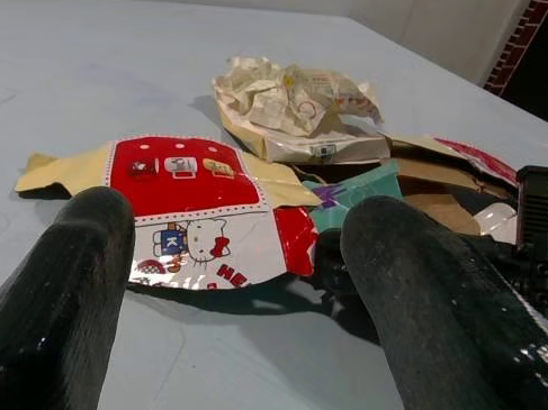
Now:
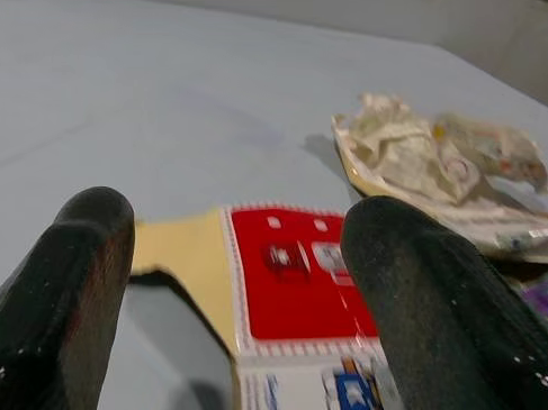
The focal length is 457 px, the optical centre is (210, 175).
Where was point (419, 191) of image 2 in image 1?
[279, 129]
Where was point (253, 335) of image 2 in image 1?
hidden
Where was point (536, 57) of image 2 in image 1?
[433, 20]
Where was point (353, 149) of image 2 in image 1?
[229, 102]
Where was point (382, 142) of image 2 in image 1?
[250, 94]
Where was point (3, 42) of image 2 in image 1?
out of view
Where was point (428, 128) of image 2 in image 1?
[280, 79]
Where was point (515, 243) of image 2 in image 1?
[323, 150]
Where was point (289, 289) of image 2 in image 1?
[142, 184]
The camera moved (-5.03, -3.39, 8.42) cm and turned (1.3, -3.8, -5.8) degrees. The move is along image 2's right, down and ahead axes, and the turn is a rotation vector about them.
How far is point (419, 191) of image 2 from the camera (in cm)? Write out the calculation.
Match in image 1: (279, 129)
Lens distortion: small
With the camera's turn undone = (279, 129) rotated by (-1.3, 3.8, 5.8) degrees = (314, 148)
Parallax in x = 314 - 419 = -105 px
Pixels from centre = 314 - 210 = 104 px
Depth = (focal length · move right - pixels from centre · move ahead) / parallax = (457 · (-5.03) - 104 · 8.42) / (-105) = (-2298.71 - 875.68) / (-105) = -3174.39 / (-105) = 30.2 cm
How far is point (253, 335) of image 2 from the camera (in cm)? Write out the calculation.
Match in image 1: hidden, so can't triangulate
Estimated depth ≈ 15.3 cm
